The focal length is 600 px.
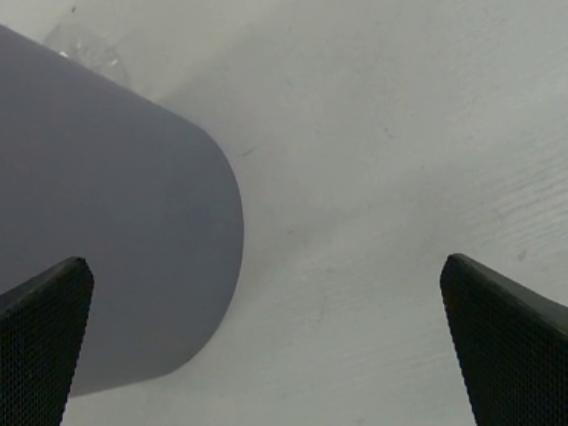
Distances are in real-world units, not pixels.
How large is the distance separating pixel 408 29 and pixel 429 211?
0.106 metres

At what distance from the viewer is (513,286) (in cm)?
11.6

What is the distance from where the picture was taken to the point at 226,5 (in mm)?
418

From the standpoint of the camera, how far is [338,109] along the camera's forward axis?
14.02 inches

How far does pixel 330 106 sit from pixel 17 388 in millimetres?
280

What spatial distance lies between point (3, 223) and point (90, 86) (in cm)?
9.6

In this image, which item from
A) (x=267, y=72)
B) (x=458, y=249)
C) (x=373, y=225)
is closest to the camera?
(x=458, y=249)

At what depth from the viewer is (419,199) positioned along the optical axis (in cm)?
32.1

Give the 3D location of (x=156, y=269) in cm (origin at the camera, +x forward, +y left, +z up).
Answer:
(31.0, 6.6, -2.9)

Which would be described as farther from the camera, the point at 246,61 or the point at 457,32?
the point at 246,61

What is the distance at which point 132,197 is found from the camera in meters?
0.293

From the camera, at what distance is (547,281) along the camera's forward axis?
281 mm

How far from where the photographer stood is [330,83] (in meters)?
0.362

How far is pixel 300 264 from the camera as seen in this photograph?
0.355 metres

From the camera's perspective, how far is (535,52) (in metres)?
0.299

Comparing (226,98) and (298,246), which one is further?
(226,98)

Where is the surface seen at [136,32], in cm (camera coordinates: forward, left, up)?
(46.6, 11.6, 14.2)

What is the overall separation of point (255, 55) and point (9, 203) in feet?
0.698

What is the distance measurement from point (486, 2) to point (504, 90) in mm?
51

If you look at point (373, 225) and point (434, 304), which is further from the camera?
point (373, 225)

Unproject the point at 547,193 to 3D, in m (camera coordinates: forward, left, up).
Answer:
(0.287, -0.125, 0.010)

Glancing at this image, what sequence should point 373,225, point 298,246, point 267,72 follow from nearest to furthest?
point 373,225, point 298,246, point 267,72
